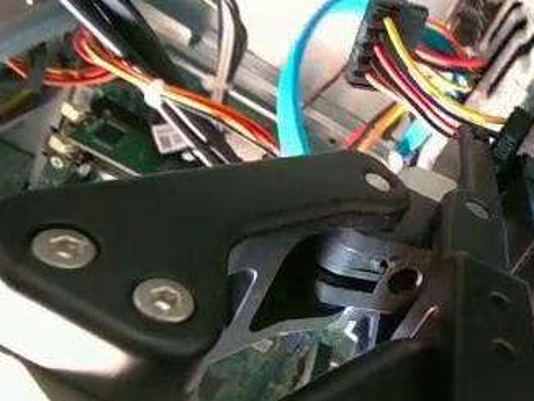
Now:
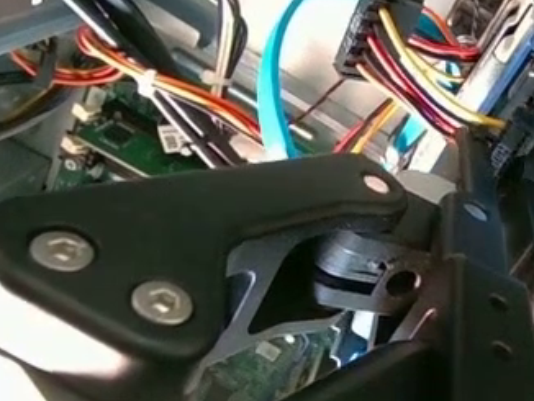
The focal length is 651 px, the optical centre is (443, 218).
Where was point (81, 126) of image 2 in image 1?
[71, 126]
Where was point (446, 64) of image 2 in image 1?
[454, 75]
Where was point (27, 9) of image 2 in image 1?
[20, 13]
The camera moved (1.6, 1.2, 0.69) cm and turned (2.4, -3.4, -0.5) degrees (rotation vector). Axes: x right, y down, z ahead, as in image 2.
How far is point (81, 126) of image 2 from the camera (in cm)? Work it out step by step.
Match in image 1: (71, 126)
Lens distortion: small
Corrected for the turn = (71, 126) rotated by (-2.4, 3.4, 0.5) degrees = (123, 153)
Shift in x = 123 - 81 = 42 px
Pixels from centre = 123 - 443 = -320 px
Depth = (focal length × move right - pixels from centre × move ahead) / shift = (651 × 1.6 - (-320) × 0.69) / 42 = (1041.6 - (-220.8)) / 42 = 1262.4 / 42 = 30.1 cm
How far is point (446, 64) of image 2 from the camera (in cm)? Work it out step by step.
Match in image 1: (454, 75)
Lens distortion: small
Corrected for the turn = (454, 75) rotated by (-2.4, 3.4, 0.5) degrees = (494, 103)
Shift in x = 494 - 446 = 48 px
Pixels from centre = 494 - 443 = 51 px
Depth = (focal length × move right - pixels from centre × move ahead) / shift = (651 × 1.6 - 51 × 0.69) / 48 = (1041.6 - 35.19) / 48 = 1006.41 / 48 = 21.0 cm
